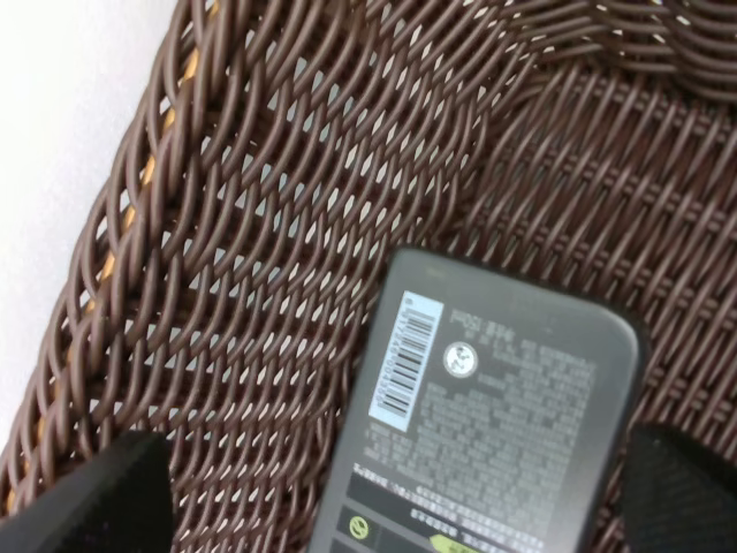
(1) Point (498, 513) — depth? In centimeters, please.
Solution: 16.1 centimeters
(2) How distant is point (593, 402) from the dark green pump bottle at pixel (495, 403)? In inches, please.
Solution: 0.8 inches
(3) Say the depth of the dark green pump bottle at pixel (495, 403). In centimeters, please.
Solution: 16.2 centimeters
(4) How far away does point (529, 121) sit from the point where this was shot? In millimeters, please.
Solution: 197 millimeters
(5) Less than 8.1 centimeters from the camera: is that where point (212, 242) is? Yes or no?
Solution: no
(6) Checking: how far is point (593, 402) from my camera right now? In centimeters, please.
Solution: 15.4 centimeters
